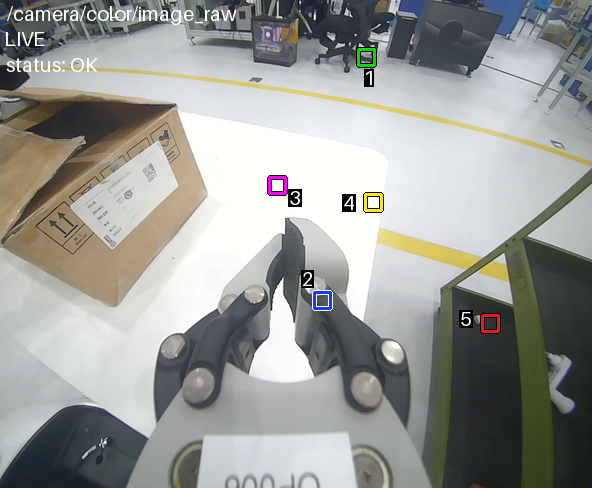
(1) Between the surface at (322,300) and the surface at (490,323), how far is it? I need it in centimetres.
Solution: 106.7
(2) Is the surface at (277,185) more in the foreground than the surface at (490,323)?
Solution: yes
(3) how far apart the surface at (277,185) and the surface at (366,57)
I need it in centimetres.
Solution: 307.1
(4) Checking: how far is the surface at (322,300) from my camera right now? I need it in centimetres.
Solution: 8.4
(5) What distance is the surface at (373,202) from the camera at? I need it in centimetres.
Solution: 41.5
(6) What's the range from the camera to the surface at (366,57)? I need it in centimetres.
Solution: 251.1
